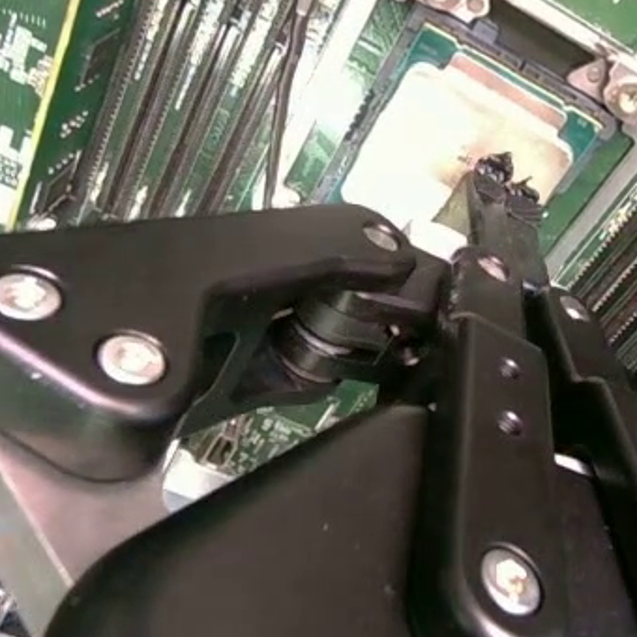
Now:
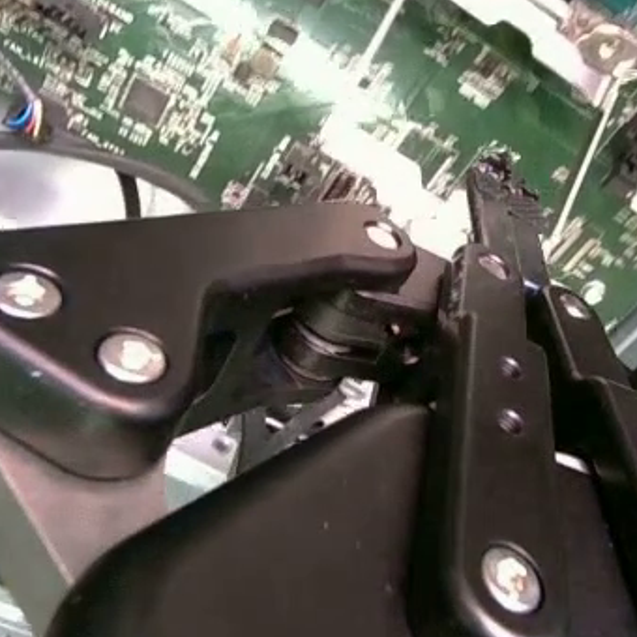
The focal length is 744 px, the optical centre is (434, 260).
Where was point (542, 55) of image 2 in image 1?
hidden
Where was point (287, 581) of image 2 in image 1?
on the gripper
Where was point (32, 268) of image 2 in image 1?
on the gripper
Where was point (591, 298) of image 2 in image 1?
hidden
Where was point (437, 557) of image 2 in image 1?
on the gripper
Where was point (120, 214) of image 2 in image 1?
hidden
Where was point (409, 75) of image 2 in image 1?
hidden
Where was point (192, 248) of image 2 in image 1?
on the gripper
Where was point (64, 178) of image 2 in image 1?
out of view
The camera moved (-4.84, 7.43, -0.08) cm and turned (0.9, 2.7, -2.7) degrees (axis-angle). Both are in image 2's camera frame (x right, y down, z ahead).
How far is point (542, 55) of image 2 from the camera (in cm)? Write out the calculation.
Match in image 1: hidden, so can't triangulate
Estimated depth ≈ 18.5 cm
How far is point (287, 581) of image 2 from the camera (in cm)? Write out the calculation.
Match in image 1: it moves with the camera, so can't triangulate
Estimated depth ≈ 6.1 cm
